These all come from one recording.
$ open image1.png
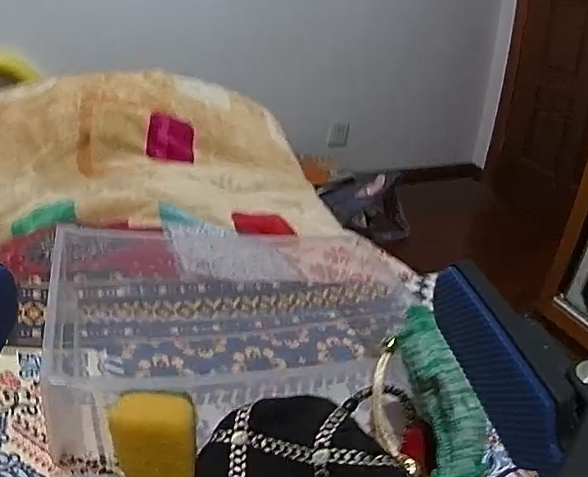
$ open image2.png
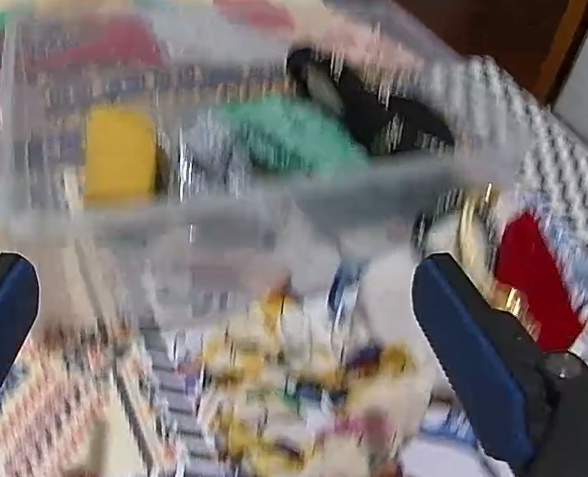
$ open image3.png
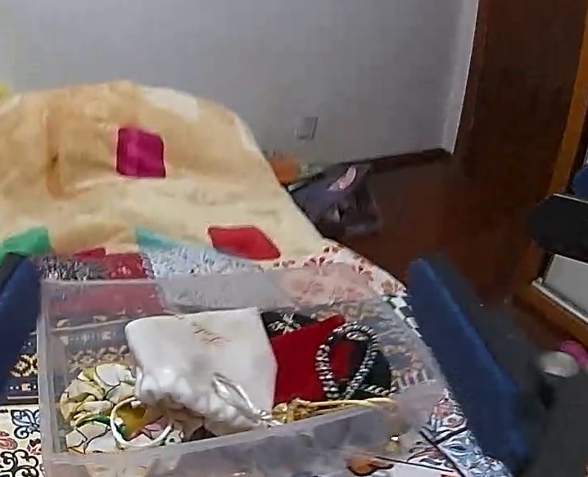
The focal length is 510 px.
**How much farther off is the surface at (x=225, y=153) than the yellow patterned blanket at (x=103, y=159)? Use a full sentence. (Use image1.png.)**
The distance from the camera to the surface at (x=225, y=153) minus the distance to the yellow patterned blanket at (x=103, y=159) comes out to 128 millimeters.

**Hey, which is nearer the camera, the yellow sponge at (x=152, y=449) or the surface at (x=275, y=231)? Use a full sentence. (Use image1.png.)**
Of the yellow sponge at (x=152, y=449) and the surface at (x=275, y=231), the shallower in depth is the yellow sponge at (x=152, y=449).

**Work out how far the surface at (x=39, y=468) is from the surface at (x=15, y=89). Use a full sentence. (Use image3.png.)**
The real-world distance between the surface at (x=39, y=468) and the surface at (x=15, y=89) is approximately 1428 millimeters.

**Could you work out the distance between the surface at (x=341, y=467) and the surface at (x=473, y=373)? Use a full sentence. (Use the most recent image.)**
The surface at (x=341, y=467) and the surface at (x=473, y=373) sit about 273 millimeters from each other.

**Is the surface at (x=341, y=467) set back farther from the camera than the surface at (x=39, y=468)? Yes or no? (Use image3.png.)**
yes

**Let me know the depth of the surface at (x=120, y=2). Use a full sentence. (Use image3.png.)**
From the lens, the surface at (x=120, y=2) is about 1386 millimeters away.

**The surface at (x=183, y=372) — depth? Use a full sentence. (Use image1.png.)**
From where the picture was taken, the surface at (x=183, y=372) is about 357 millimeters away.

